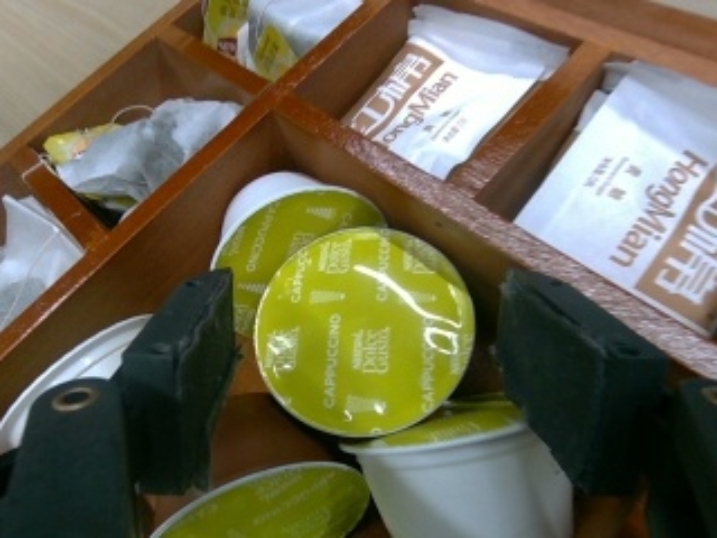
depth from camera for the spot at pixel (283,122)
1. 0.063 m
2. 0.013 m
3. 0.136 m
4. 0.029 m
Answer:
3
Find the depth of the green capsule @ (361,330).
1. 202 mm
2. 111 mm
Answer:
2
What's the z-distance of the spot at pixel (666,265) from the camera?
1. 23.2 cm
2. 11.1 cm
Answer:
2
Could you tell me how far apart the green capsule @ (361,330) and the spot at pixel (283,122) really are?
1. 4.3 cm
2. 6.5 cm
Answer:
2
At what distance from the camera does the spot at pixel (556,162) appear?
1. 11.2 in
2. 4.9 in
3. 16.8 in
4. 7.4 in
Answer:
2
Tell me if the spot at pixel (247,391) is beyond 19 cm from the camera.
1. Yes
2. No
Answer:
2
